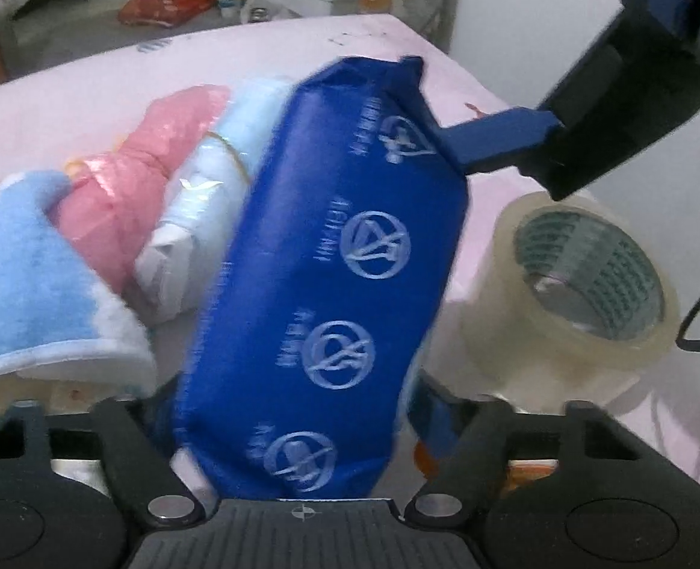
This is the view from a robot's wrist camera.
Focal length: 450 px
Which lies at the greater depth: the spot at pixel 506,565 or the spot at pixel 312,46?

spot at pixel 312,46

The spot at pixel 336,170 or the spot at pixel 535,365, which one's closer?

spot at pixel 336,170

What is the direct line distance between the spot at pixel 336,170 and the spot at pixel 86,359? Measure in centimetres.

9.0

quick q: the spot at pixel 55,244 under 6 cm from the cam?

no

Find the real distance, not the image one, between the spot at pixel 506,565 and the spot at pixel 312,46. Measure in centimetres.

47.1

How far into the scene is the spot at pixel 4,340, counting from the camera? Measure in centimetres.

10.9

